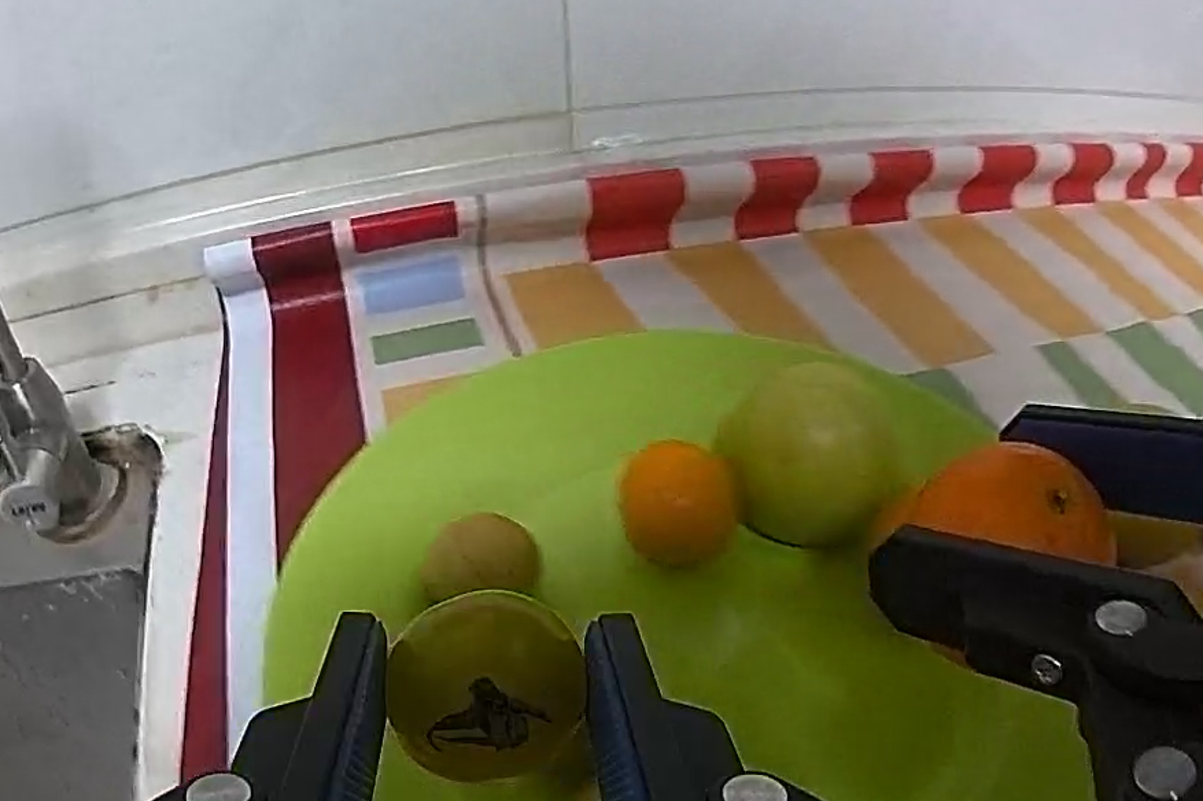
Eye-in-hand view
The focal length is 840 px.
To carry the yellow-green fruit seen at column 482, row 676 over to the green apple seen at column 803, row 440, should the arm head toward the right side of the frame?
yes
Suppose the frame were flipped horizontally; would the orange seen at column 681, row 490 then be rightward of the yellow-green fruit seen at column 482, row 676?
no
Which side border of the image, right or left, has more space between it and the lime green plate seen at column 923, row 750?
left
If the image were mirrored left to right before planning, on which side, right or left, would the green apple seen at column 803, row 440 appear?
left
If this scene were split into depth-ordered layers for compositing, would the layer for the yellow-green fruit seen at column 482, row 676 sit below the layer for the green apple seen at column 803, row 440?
no
